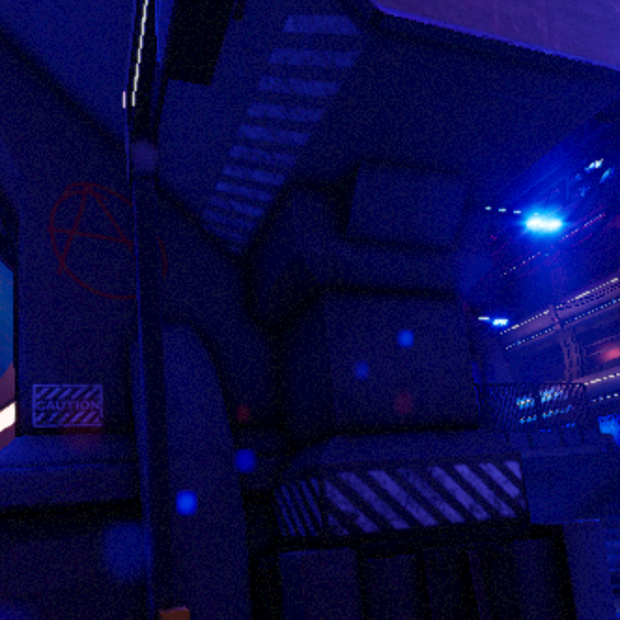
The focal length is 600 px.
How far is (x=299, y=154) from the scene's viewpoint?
7345mm

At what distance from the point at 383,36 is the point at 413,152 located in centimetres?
190

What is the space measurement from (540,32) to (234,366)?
5.72 meters

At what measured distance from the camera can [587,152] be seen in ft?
70.0

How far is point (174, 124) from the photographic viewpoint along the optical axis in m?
8.48

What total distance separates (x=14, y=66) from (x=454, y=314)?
24.6ft

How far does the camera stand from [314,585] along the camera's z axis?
5584mm

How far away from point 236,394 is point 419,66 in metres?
5.11

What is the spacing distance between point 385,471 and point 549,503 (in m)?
16.5

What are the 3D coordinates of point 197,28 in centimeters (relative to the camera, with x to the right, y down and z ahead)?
(-58, -139, 334)

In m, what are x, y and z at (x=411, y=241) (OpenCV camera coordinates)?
(1.36, -0.84, 8.23)

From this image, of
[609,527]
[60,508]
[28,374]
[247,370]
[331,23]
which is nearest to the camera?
[331,23]

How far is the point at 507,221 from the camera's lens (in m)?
12.5

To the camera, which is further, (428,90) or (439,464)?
(439,464)

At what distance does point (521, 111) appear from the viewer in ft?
22.9

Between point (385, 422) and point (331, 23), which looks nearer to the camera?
point (331, 23)

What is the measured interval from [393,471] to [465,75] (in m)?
4.30

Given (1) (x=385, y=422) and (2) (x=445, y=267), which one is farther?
(2) (x=445, y=267)

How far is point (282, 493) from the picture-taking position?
25.5ft

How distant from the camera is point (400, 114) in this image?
685cm

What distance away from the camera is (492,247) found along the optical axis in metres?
25.3

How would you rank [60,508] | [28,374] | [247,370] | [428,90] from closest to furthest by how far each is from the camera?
[428,90] < [60,508] < [28,374] < [247,370]

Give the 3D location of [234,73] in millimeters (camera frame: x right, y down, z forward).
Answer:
(-832, -2522, 7135)
